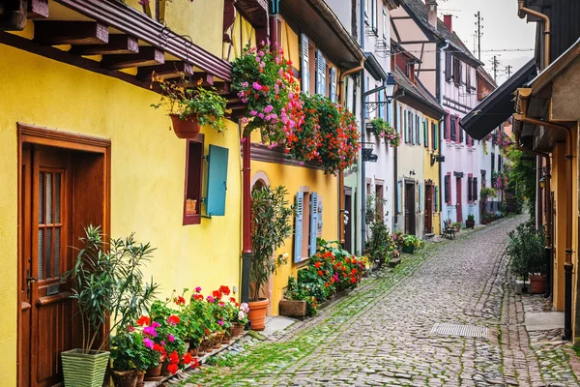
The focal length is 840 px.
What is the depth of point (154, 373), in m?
7.480
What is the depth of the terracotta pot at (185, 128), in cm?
835.9
